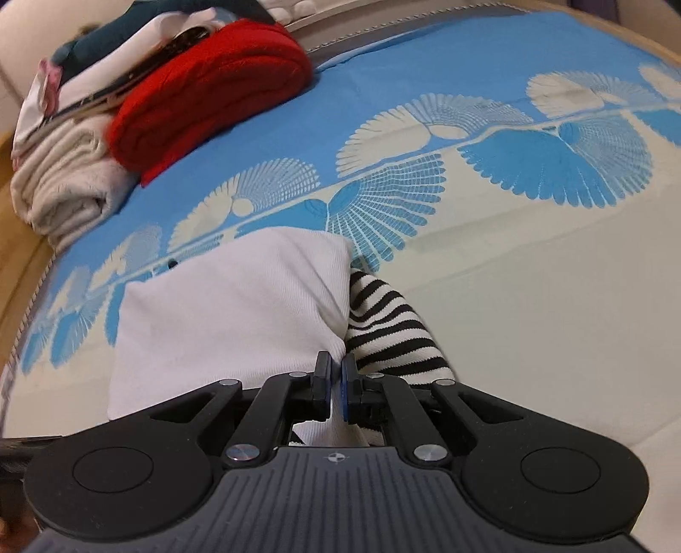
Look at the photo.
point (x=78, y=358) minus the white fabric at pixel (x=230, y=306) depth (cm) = 24.1
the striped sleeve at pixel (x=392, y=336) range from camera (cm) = 21.4
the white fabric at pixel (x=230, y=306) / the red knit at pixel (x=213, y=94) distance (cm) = 68.1
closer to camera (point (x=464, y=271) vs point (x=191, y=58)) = point (x=464, y=271)
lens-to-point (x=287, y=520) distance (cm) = 4.0
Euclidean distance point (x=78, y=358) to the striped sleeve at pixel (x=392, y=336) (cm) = 57.3
